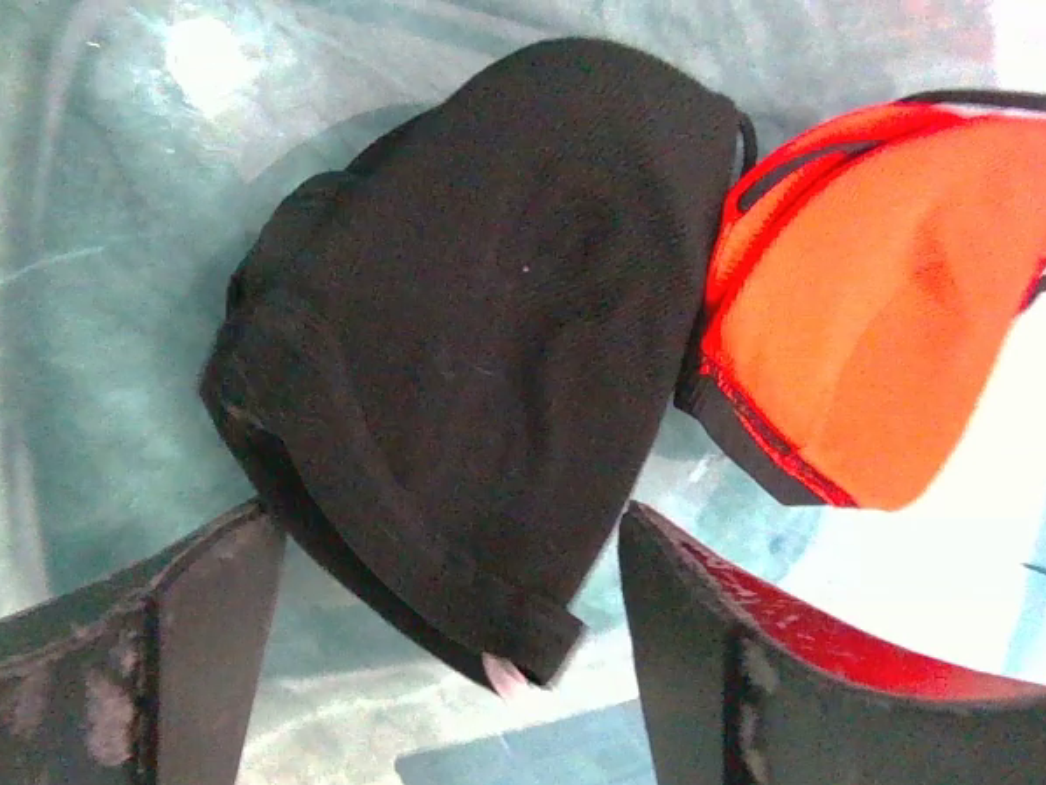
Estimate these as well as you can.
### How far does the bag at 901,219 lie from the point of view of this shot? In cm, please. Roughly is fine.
It's 22 cm away.

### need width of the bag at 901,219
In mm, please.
I'd say 137 mm.

